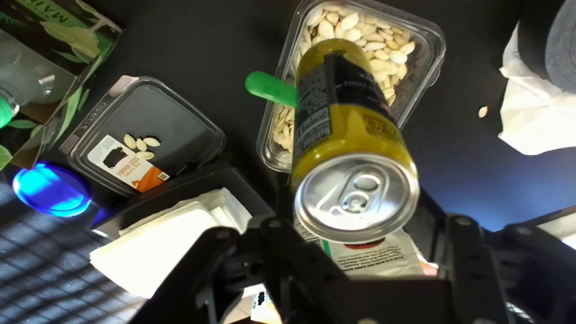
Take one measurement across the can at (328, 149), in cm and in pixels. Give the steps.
Physical size ≈ 5.1 cm
Edges: (291, 166), (394, 120)
Size in pixels = √((394 − 291)² + (166 − 120)²) = 113 px
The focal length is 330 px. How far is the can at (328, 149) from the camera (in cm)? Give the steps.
Depth = focal length × physical size ÷ size in pixels = 330 × 5.1 ÷ 113 = 14.9 cm
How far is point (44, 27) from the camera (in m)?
0.25
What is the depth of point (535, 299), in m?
0.11
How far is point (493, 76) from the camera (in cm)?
38.2
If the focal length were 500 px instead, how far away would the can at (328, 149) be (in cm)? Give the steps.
Depth = focal length × physical size ÷ size in pixels = 500 × 5.1 ÷ 113 = 22.6 cm
